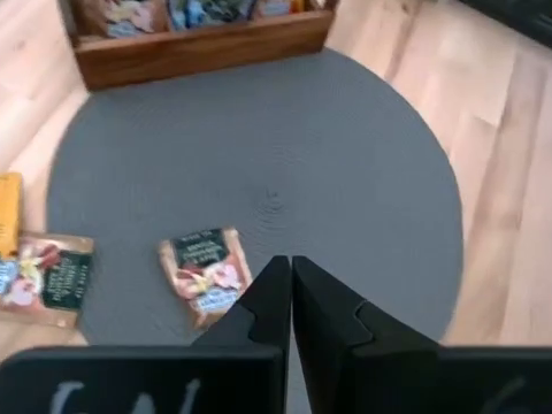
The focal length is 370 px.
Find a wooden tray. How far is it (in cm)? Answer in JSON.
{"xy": [166, 55], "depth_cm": 32.7}
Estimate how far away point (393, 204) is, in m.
0.35
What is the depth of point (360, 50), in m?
0.41
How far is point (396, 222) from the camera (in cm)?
34.7
